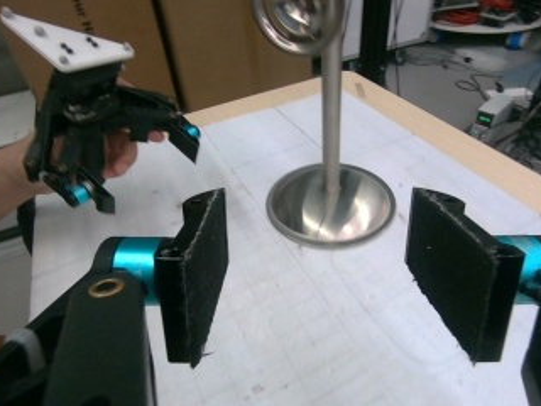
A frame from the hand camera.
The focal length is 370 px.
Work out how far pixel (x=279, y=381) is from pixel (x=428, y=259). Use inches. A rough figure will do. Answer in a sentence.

The real-world distance between pixel (x=279, y=381) and pixel (x=428, y=259) is approximately 9 in.

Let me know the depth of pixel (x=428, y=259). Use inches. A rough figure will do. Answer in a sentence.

The distance between the lens and pixel (x=428, y=259) is 3 in.

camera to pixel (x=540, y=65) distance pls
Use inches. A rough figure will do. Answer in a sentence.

Pixel (x=540, y=65) is at a depth of 85 in.

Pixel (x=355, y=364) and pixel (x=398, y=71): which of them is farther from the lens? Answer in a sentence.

Of pixel (x=355, y=364) and pixel (x=398, y=71), the one sitting further away is pixel (x=398, y=71).

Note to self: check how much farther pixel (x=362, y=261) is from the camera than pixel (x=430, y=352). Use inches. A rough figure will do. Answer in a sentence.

Pixel (x=362, y=261) sits deeper in the scene than pixel (x=430, y=352), by 3 in.

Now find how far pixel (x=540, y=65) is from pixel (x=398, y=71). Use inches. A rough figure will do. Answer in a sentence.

From pixel (x=398, y=71) to pixel (x=540, y=65) it is 33 in.

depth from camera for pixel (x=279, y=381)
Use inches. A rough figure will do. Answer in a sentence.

The distance from the camera to pixel (x=279, y=381) is 11 in.

